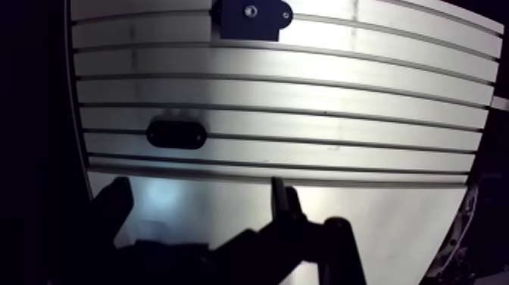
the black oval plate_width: 4.4 centimetres
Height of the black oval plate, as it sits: 1.5 centimetres
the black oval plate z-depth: 46.8 centimetres
